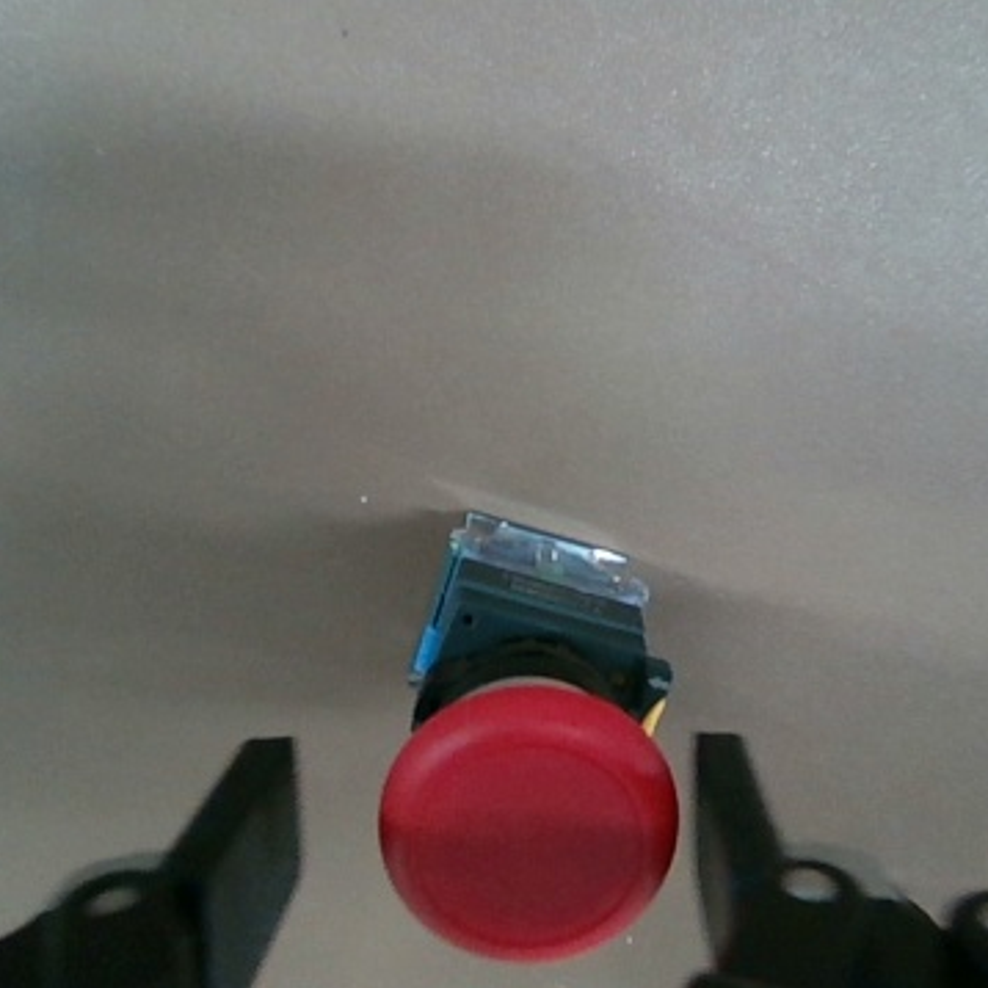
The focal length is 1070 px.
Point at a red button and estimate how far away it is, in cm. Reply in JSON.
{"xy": [528, 826], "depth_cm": 13.3}
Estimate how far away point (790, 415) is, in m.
0.20
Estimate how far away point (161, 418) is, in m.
0.20
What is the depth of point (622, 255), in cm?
19.4
